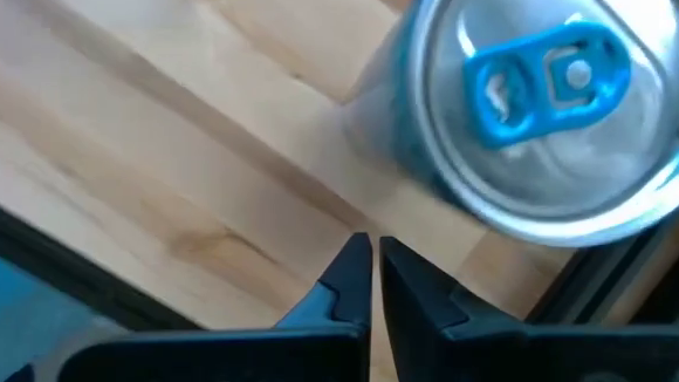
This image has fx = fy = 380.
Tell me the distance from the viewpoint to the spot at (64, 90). About 17.5 centimeters
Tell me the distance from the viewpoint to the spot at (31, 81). About 17.3 centimeters
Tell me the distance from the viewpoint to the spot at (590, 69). About 8.5 centimeters
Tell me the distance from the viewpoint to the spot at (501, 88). About 8.6 centimeters
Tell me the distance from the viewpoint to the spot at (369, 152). About 18.7 centimeters
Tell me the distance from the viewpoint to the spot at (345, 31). About 17.8 centimeters
